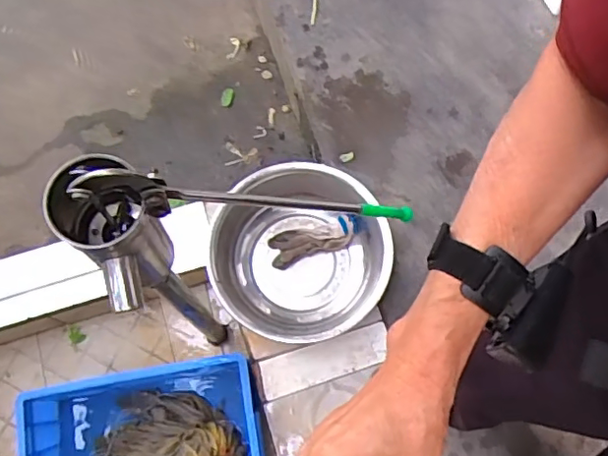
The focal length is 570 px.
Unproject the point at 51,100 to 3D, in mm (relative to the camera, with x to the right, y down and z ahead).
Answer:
(-639, -323, 1432)

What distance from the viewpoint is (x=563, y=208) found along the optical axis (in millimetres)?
336

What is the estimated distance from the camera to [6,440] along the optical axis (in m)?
1.193

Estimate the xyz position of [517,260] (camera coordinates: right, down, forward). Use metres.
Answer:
(0.127, 0.020, 0.336)

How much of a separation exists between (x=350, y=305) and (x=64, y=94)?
3.018 feet

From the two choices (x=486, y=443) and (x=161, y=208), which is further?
(x=486, y=443)

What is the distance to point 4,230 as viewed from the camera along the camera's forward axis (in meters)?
1.316

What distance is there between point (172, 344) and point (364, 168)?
0.579 m

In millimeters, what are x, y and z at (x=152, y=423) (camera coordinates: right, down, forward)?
(-313, 404, 1170)

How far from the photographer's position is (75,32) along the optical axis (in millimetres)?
1483

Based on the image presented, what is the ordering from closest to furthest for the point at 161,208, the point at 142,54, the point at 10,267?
the point at 161,208 < the point at 10,267 < the point at 142,54

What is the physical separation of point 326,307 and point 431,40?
25.84 inches

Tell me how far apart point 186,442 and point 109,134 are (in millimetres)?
776

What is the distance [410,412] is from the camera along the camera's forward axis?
32.3cm

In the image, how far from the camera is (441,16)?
1.310m

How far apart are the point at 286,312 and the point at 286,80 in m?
0.652

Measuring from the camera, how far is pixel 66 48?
4.797ft

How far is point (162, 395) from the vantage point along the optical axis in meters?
1.197

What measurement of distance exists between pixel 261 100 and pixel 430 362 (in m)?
1.225

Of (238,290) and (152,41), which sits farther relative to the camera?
(152,41)

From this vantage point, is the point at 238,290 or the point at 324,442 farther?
the point at 238,290

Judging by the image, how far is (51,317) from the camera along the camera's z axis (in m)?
1.195

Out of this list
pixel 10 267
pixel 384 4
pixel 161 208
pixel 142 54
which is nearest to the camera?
pixel 161 208
